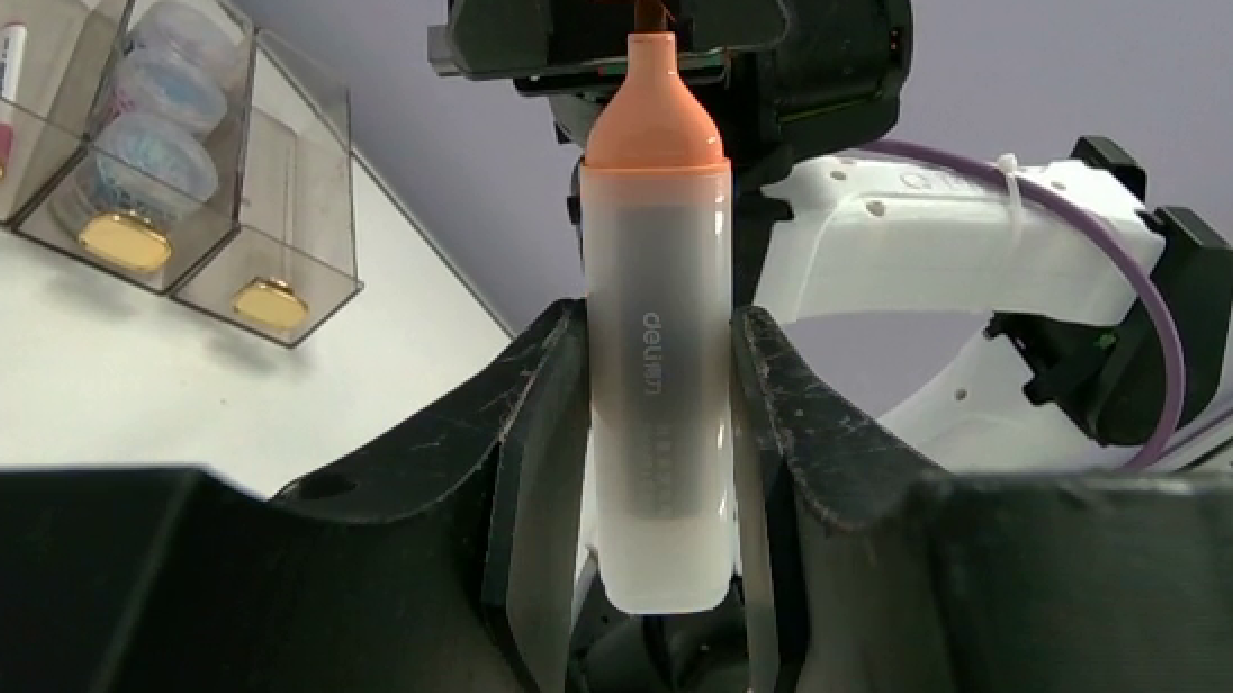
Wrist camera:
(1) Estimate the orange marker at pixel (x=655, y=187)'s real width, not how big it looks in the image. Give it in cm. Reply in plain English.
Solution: About 2.3 centimetres, judging by the image.
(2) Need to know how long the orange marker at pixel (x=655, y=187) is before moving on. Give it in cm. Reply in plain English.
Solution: That's around 10.4 centimetres.
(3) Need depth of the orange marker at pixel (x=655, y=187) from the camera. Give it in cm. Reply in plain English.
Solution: Roughly 13.6 centimetres from the viewpoint.
